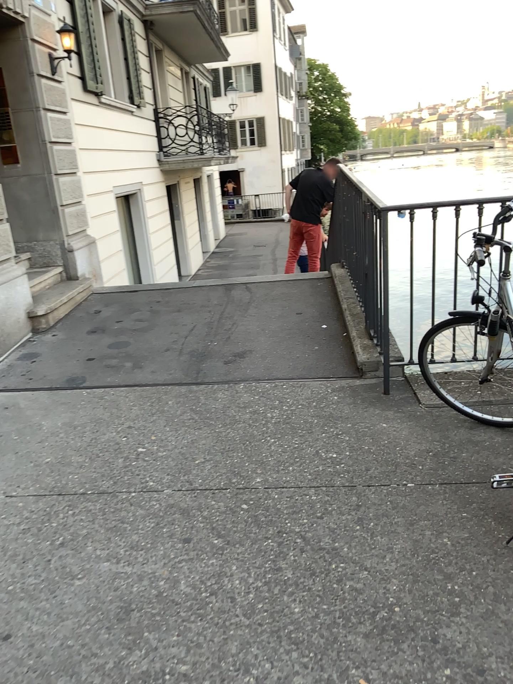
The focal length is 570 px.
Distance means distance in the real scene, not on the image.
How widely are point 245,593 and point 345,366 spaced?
224cm

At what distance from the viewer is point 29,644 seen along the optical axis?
1794 mm

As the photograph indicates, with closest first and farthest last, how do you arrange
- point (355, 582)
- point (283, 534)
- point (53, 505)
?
point (355, 582), point (283, 534), point (53, 505)

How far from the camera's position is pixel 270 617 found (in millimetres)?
1830

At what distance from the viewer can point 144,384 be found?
3.86 meters

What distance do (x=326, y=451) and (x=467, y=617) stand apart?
1155 mm

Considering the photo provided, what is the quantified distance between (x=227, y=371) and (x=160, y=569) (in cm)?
199

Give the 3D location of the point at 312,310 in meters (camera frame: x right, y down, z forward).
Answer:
(0.48, -0.26, 4.98)

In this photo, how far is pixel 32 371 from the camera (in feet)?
13.8

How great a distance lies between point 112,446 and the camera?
3.02m

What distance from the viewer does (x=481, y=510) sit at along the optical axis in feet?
7.53

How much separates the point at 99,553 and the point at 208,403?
1433 millimetres

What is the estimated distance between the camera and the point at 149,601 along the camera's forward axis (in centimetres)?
193

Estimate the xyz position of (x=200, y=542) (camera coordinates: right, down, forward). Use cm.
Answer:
(-22, 79, 221)

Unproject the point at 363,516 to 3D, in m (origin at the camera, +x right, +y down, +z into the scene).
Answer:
(0.43, 0.72, 2.32)

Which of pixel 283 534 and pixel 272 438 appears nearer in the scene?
pixel 283 534

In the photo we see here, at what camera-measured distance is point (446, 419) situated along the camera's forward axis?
3.06m

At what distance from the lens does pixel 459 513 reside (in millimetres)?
2289

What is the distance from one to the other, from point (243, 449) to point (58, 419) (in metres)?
1.22

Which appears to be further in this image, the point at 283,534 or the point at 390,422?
the point at 390,422

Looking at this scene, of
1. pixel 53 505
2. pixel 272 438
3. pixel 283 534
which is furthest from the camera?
pixel 272 438

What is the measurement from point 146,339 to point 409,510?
2850 millimetres
